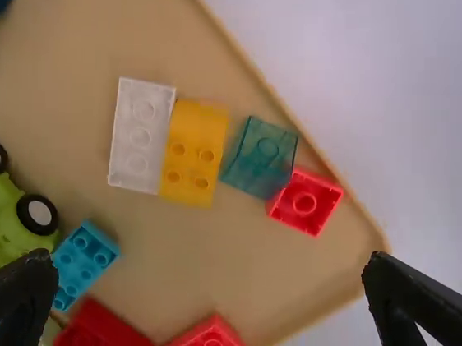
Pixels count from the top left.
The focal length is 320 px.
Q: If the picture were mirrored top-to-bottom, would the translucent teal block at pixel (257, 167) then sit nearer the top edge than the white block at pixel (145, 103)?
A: Yes
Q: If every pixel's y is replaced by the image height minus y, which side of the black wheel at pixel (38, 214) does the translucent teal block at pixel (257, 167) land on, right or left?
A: Right
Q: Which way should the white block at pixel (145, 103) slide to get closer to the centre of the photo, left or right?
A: Right
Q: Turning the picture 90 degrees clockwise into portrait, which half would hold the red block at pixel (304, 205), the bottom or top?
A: Bottom
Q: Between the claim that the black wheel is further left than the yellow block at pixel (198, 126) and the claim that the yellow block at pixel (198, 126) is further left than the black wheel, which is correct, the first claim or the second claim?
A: The first claim
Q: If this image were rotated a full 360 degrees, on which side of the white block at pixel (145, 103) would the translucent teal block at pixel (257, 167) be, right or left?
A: Right
